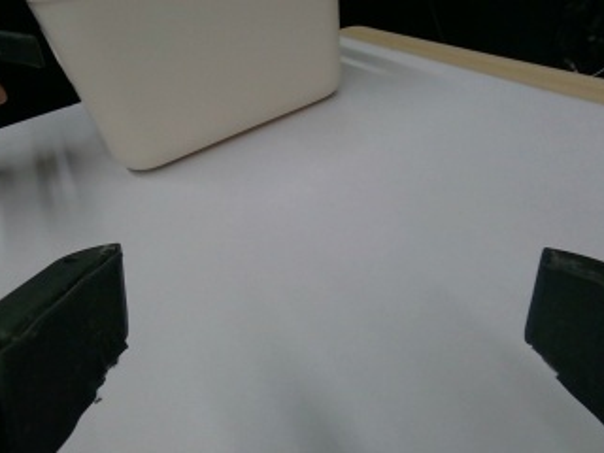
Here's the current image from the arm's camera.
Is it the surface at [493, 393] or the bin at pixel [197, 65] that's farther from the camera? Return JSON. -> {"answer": "bin at pixel [197, 65]"}
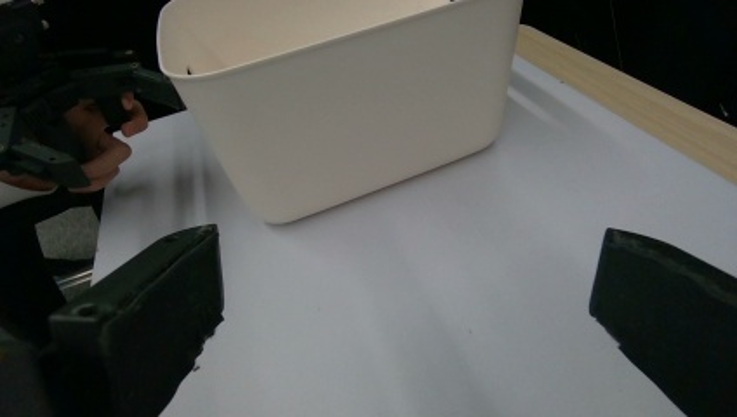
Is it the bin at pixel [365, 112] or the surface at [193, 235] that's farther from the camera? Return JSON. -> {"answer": "bin at pixel [365, 112]"}
